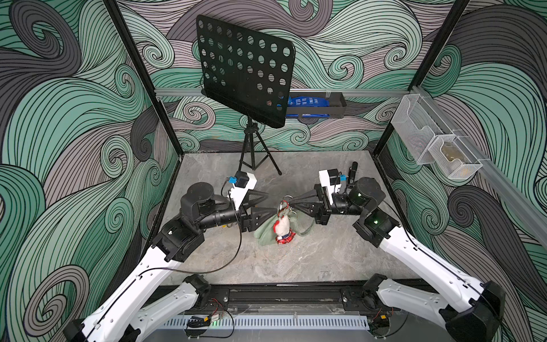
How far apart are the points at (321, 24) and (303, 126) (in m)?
0.490
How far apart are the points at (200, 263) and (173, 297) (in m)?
0.258
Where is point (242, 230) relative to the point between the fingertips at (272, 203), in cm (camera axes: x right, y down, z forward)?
-7.6, 5.9, -5.6
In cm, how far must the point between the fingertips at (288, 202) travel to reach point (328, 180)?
13.2
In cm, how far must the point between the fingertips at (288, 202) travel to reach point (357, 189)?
18.1
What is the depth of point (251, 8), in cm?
74.1
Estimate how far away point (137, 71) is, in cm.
87.8
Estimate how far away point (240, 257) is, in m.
0.846
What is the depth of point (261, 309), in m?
0.729
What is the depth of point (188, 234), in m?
0.451
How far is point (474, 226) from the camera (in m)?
0.686
